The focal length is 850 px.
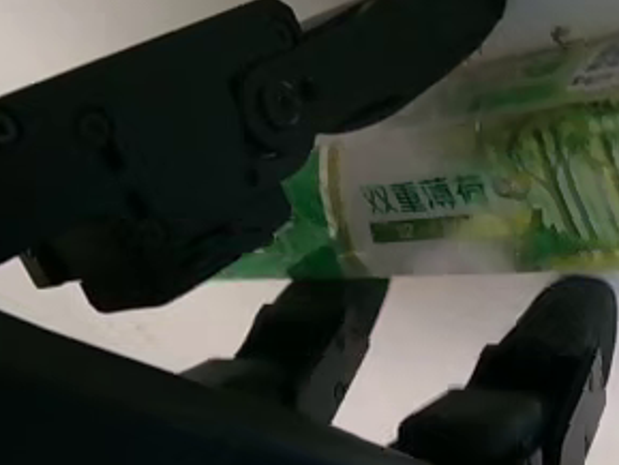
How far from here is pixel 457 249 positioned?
0.148 metres

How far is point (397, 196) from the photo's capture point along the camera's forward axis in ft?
0.492

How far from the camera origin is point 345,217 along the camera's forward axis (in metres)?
0.155

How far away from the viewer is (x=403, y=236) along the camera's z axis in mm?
152

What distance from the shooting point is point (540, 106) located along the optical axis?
0.131 metres
